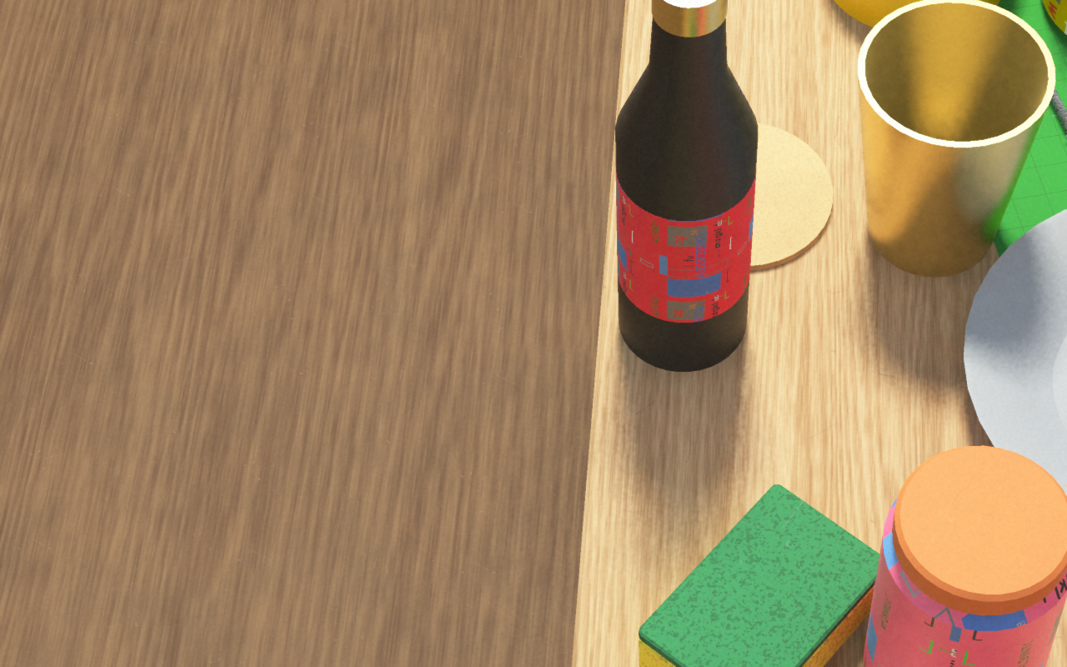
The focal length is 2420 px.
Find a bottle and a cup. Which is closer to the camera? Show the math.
Bottle: pixel (685, 194), depth ≈ 100.0 cm
Cup: pixel (950, 97), depth ≈ 112.3 cm
Comparison: 100.0 < 112.3
Closer to the camera: bottle
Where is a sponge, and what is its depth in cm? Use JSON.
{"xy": [766, 594], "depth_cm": 100.6}
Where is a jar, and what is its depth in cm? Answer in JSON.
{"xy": [970, 564], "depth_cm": 90.5}
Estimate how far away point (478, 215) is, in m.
2.312
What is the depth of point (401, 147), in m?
2.363
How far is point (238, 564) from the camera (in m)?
2.107
